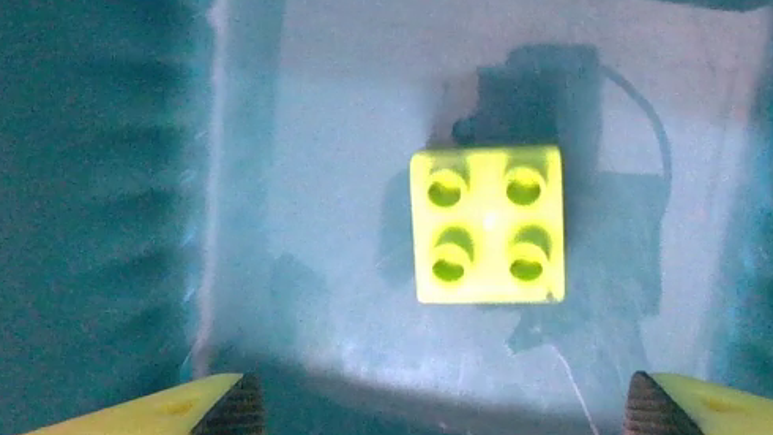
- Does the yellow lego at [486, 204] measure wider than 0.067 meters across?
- No
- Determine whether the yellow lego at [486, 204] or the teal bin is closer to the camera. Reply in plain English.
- The yellow lego is the nearer one.
